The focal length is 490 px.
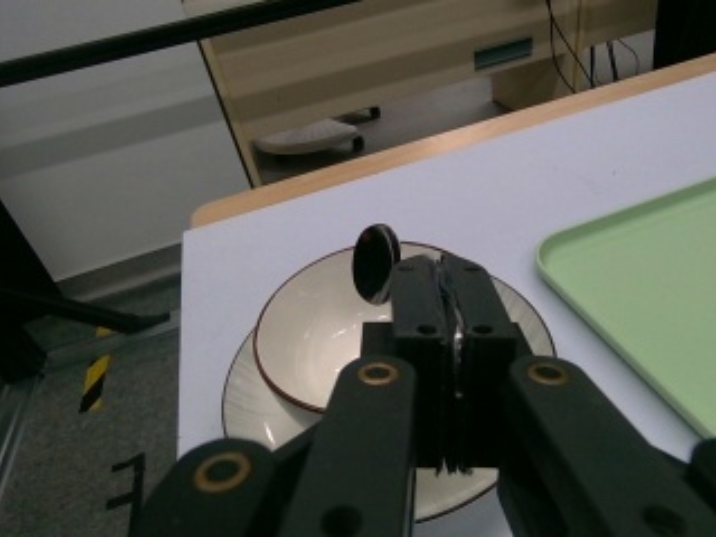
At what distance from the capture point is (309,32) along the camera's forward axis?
1.343 meters

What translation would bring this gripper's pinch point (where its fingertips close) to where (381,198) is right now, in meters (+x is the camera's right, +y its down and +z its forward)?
(0.007, -0.075, 0.350)

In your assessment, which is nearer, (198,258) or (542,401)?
(542,401)

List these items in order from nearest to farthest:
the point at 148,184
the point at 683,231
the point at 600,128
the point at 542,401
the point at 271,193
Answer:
the point at 542,401 < the point at 683,231 < the point at 600,128 < the point at 271,193 < the point at 148,184

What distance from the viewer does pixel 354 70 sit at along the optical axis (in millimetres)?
1436

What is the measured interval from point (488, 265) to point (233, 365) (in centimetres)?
19.2

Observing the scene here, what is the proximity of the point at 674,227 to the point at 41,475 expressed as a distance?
4.084 feet

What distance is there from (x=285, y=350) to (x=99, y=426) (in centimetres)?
108.4

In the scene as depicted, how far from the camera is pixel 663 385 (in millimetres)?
237

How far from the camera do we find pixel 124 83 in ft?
4.124

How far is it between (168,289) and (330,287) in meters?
1.327

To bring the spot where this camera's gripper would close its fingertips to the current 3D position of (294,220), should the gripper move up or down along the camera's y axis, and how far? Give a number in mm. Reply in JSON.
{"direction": "up", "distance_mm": 52}

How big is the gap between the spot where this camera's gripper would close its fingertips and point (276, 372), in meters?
0.140

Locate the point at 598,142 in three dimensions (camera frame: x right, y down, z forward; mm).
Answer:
(241, -127, 471)

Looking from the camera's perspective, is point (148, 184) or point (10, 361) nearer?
point (10, 361)

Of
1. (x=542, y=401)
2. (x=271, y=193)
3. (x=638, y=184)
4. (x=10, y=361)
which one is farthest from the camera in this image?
(x=10, y=361)

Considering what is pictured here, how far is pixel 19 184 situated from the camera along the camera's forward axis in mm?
1312

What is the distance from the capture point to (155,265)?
1511mm

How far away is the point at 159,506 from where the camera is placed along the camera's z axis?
52 mm

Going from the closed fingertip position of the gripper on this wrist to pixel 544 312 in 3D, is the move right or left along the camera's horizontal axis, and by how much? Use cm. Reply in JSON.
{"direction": "right", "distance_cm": 10.5}

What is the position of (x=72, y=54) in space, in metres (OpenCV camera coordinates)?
(-0.545, -0.410, 0.956)

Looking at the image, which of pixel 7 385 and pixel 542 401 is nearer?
pixel 542 401

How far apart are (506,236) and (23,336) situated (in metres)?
1.333

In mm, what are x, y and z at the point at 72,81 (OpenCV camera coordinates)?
(-700, -460, 1227)

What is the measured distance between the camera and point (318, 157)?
76.87 inches

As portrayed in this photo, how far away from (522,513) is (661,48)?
1.676 m

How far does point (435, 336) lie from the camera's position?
8.1 cm
